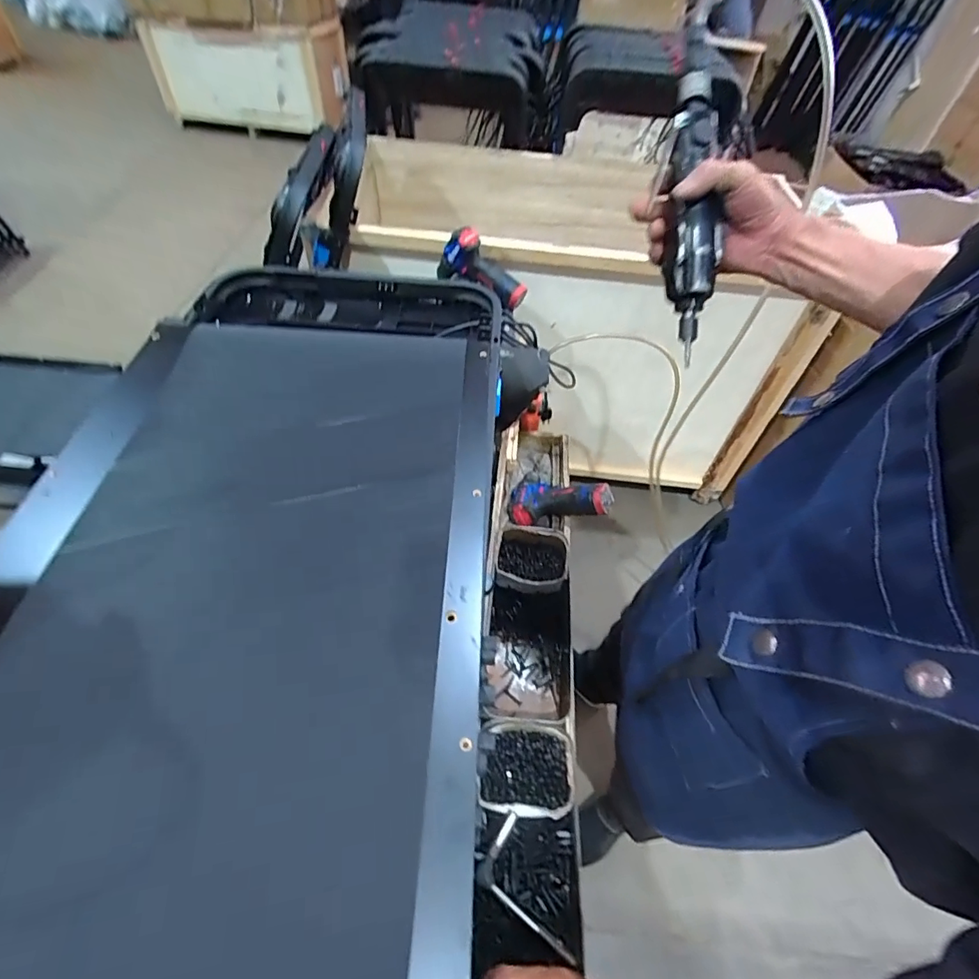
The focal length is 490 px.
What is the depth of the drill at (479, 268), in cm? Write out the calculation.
Opposite edges: (443, 250), (527, 290)
True size ~ 20.4 cm
Size in pixels = sqrt((527 - 443)**2 + (290 - 250)**2) = 93 px
Distance = focal length * true size / size in pixels = 490 * 20.4 / 93 = 107.5 cm
